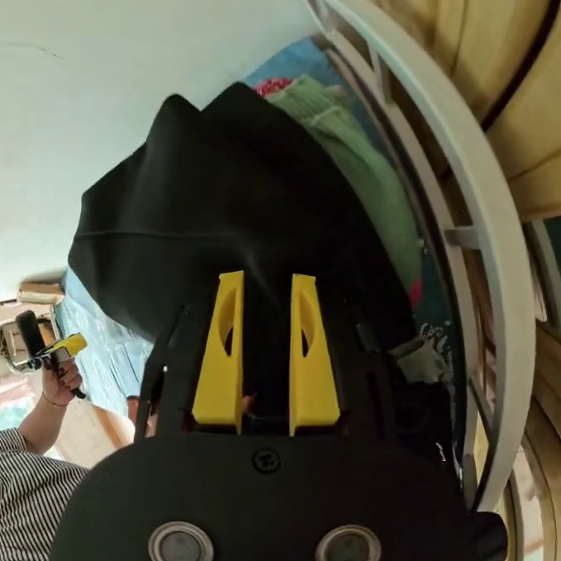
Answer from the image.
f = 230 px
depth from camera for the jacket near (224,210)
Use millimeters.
161 mm
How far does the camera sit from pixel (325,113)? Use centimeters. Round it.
17 cm
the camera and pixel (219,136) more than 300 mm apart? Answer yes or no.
no
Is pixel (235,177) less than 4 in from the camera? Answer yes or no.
no
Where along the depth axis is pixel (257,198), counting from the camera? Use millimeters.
158 mm
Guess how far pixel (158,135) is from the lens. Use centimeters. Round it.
17 cm
